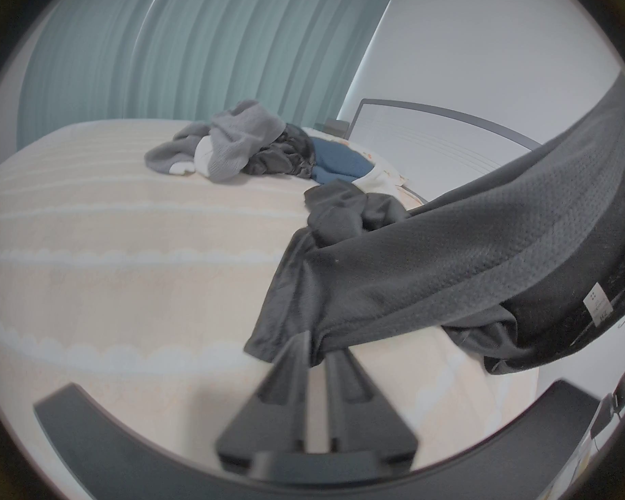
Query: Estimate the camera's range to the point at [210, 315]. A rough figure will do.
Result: Roughly 9 centimetres.
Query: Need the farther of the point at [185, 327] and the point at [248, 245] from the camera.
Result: The point at [248, 245].
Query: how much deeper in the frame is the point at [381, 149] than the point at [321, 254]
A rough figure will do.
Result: Roughly 74 centimetres.
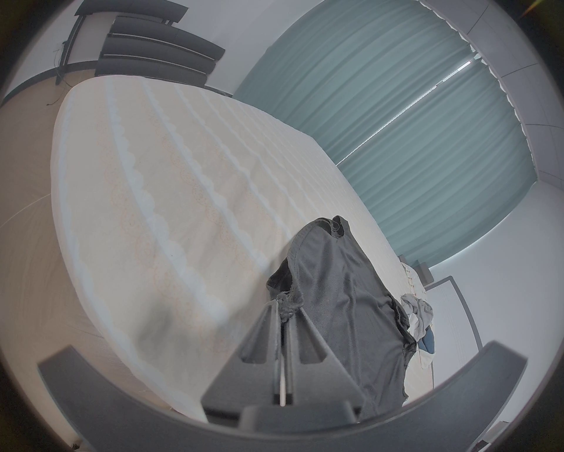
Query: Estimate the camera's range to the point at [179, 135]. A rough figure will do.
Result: Roughly 18 centimetres.
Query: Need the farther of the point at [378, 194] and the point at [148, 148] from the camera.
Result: The point at [378, 194].
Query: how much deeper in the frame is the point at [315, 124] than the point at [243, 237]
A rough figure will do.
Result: Roughly 124 centimetres.
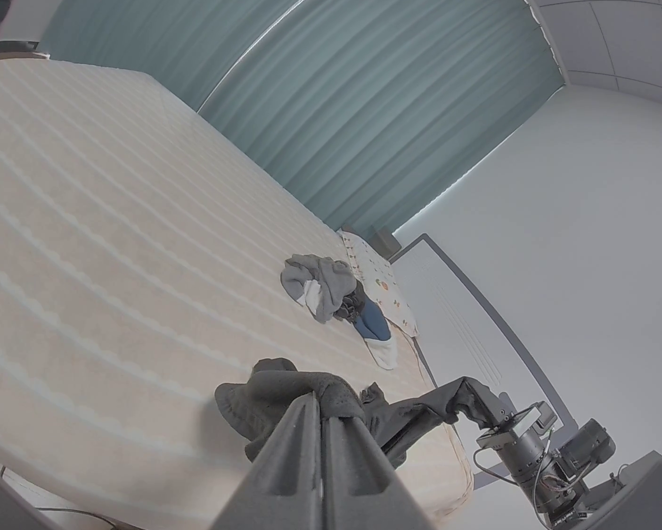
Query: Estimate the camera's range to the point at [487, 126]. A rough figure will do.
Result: Roughly 159 centimetres.
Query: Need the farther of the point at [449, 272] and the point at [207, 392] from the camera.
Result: The point at [449, 272].
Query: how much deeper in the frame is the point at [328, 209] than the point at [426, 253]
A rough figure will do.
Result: Roughly 26 centimetres.
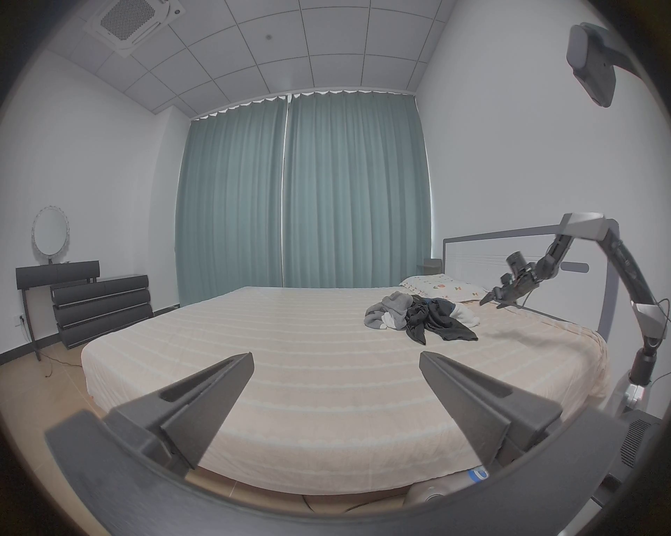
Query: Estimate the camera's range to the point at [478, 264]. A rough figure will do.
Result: Roughly 109 centimetres.
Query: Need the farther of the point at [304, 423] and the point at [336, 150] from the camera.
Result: The point at [336, 150].
